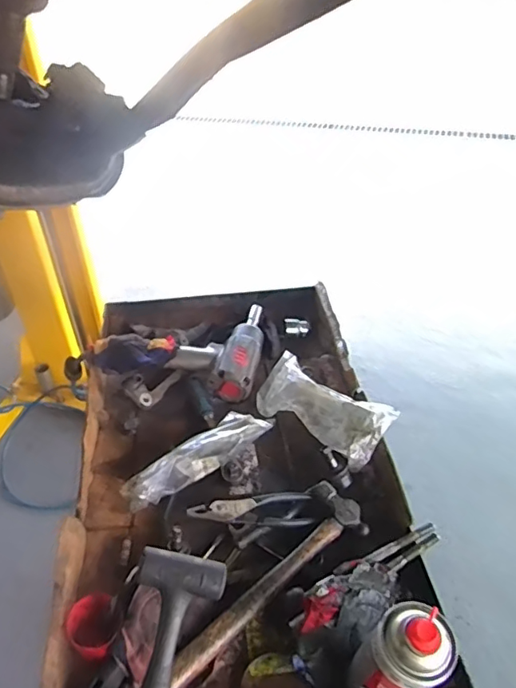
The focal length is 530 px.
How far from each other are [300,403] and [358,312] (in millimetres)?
1580

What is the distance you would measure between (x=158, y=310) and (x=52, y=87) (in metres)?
0.71

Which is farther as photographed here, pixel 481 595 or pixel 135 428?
pixel 481 595

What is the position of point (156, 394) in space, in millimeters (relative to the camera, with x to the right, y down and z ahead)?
(-179, 90, 924)

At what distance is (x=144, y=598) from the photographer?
2.002ft

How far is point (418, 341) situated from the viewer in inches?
87.47

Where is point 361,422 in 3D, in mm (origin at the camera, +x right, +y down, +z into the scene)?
(154, 119, 799)

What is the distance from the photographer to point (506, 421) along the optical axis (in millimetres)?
1882

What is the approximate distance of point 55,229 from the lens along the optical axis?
1912 mm

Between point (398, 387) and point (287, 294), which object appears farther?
point (398, 387)

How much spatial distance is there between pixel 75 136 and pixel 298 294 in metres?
0.73

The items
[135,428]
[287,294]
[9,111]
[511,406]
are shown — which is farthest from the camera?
[511,406]

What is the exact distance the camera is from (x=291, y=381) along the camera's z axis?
33.63 inches

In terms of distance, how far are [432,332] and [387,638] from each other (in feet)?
6.61

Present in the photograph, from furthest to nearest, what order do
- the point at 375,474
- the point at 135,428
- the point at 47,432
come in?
the point at 47,432 → the point at 135,428 → the point at 375,474

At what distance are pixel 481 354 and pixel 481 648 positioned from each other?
3.993 feet

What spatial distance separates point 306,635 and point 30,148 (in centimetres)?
57.0

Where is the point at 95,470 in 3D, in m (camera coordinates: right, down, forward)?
(-0.253, 0.197, 0.801)

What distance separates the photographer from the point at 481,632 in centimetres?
130.4

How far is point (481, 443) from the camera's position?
1837 millimetres

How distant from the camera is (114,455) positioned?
82.7 cm

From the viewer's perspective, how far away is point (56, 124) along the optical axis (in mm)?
420

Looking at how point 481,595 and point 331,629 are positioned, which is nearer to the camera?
point 331,629
